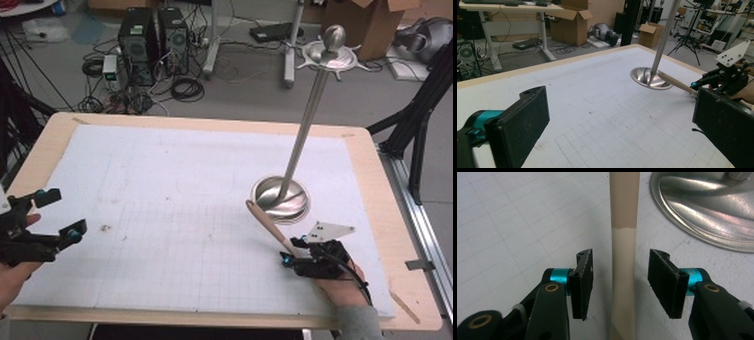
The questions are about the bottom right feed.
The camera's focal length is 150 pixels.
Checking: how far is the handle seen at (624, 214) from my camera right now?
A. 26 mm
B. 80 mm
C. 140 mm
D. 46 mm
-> B
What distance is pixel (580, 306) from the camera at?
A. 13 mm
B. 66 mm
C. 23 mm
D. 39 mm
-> B
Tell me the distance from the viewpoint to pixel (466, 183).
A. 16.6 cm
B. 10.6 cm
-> A
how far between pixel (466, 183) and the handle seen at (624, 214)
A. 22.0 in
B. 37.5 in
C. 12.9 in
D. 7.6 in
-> D
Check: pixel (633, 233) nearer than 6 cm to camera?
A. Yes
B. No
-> B
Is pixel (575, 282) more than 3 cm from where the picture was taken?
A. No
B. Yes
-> B
